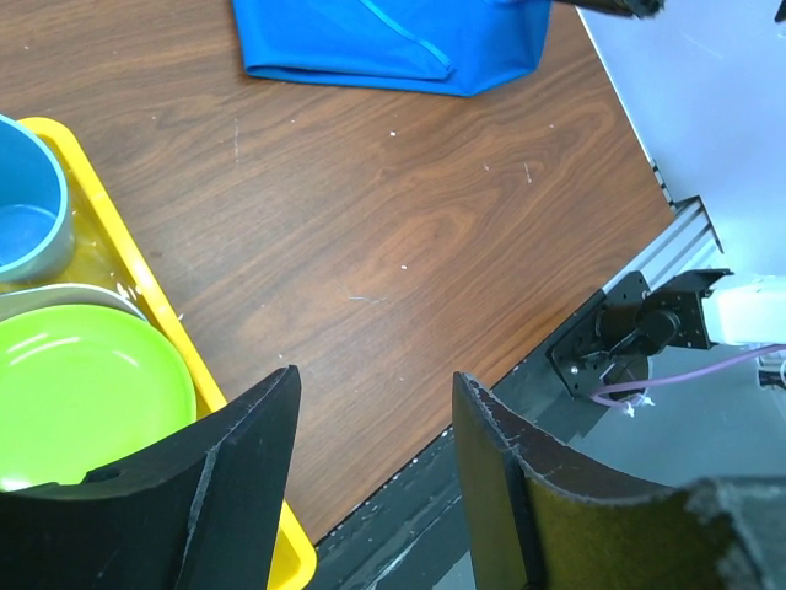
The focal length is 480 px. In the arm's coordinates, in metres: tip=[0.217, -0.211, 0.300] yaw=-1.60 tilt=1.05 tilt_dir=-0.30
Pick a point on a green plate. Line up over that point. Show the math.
Green plate: at (96, 386)
Going straight down, the gripper lands at: (241, 373)
Offset right in the image ≈ -0.098 m
Offset up in the image ≈ -0.008 m
Image right, in the arm's axes = (cos(yaw), sin(yaw)) = (cos(-1.60), sin(-1.60)) = (-0.029, -1.000)
Image up, in the arm's axes = (-sin(yaw), cos(yaw)) = (1.000, -0.029)
Move = offset right × image right + offset up × image up = -0.098 × (-0.029, -1.000) + (-0.008) × (1.000, -0.029) = (-0.005, 0.098) m
Target = tip + move = (0.217, -0.211) + (-0.005, 0.098) = (0.212, -0.113) m
Distance to move = √((-0.005)² + 0.098²) = 0.098 m
Lined up to begin with (within 0.02 m)? 0.098 ≥ 0.02, so no
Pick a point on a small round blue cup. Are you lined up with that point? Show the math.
Small round blue cup: at (37, 228)
Going straight down, the gripper lands at: (241, 373)
Offset right in the image ≈ -0.150 m
Offset up in the image ≈ 0.106 m
Image right, in the arm's axes = (cos(yaw), sin(yaw)) = (cos(-1.60), sin(-1.60)) = (-0.029, -1.000)
Image up, in the arm's axes = (-sin(yaw), cos(yaw)) = (1.000, -0.029)
Move = offset right × image right + offset up × image up = -0.150 × (-0.029, -1.000) + 0.106 × (1.000, -0.029) = (0.110, 0.147) m
Target = tip + move = (0.217, -0.211) + (0.110, 0.147) = (0.327, -0.064) m
Distance to move = √(0.110² + 0.147²) = 0.184 m
Lined up (within 0.02 m)? 0.184 ≥ 0.02, so no
